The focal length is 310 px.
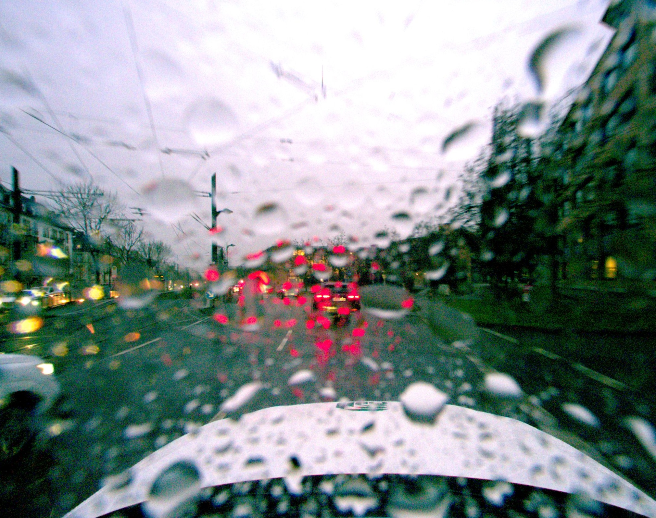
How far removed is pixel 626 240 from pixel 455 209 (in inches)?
623

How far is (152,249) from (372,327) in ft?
174

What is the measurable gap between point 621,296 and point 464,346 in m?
18.3

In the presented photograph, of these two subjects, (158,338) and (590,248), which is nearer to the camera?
(158,338)

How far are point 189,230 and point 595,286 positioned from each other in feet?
105

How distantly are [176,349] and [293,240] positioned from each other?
103 feet

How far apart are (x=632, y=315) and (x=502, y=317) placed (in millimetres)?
4139

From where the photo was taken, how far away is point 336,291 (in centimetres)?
1165

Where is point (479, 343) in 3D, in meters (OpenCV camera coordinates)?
(3.54, 1.95, 6.92)

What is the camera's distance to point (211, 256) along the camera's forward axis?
19.6 metres

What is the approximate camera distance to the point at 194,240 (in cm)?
1930

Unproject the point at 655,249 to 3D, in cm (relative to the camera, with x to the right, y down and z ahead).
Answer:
(1922, -58, 1686)

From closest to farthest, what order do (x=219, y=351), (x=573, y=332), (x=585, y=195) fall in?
(x=573, y=332) → (x=585, y=195) → (x=219, y=351)

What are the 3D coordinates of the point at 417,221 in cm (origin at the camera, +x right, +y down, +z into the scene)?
(1084, -443, 3764)

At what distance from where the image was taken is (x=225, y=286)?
19.7 meters

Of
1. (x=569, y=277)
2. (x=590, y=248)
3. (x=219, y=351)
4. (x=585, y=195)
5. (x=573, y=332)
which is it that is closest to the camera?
(x=573, y=332)

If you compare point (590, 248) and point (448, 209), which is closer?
point (448, 209)

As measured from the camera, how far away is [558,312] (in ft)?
37.1

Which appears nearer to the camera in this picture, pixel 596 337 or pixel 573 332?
pixel 596 337

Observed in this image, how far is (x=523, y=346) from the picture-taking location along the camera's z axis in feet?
20.7

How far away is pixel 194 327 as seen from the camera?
18.9m

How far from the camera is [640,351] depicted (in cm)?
558

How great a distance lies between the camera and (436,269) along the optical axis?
38712 mm
